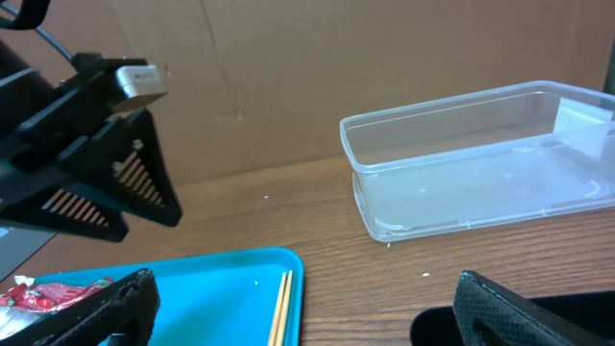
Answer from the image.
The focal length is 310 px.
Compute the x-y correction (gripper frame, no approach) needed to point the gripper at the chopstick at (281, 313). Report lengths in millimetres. 24 mm left, then 182 mm down
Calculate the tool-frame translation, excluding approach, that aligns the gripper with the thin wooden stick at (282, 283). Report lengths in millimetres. 25 mm left, then 181 mm down
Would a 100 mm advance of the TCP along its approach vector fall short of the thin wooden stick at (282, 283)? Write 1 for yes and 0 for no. 1
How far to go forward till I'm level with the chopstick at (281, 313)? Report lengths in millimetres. 147 mm
